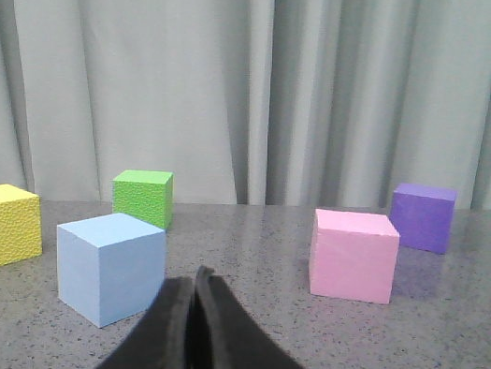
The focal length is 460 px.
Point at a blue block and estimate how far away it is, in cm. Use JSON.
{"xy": [111, 256], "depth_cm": 31.9}
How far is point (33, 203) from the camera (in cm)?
43.2
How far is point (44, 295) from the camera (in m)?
0.371
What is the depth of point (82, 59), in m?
0.600
